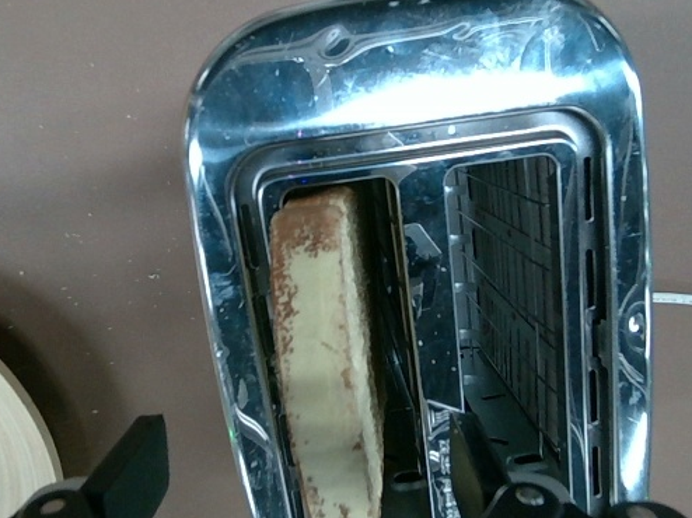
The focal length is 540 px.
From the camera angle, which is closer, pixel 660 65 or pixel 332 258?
pixel 332 258

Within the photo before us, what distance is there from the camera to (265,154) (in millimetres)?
161

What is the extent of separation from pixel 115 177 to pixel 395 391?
243mm

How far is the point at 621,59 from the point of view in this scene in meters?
0.159

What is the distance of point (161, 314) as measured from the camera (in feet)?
1.210

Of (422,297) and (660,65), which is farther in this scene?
(660,65)

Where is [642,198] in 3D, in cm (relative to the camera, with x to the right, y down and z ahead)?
(9.4, -1.9, 17.1)

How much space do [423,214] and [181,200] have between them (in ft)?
0.735

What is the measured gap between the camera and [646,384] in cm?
19.1

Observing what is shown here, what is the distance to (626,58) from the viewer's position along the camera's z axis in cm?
16.0

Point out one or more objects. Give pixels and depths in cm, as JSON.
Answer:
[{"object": "toaster", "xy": [411, 49], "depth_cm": 15.4}, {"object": "toast", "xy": [329, 371], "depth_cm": 14.3}]

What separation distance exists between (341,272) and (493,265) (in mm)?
122

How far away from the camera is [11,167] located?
33.9 centimetres

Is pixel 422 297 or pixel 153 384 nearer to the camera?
pixel 422 297

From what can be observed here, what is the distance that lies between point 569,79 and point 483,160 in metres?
0.035

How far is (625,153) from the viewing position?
0.167m

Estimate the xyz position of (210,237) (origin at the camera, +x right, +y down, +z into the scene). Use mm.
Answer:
(-42, -7, 168)

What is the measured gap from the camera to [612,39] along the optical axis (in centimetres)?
15.8
